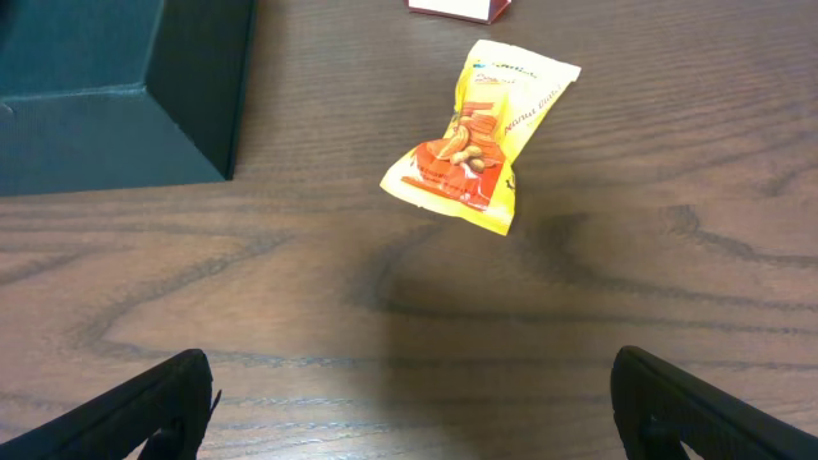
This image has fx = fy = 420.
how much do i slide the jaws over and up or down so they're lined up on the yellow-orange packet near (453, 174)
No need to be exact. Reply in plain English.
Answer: It needs 2 cm right and 1 cm up.
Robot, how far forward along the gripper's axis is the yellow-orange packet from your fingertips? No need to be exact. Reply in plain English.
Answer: The yellow-orange packet is 12 cm ahead.
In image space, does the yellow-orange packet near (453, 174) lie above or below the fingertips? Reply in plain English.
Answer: The yellow-orange packet near (453, 174) appears above the fingertips in the image.
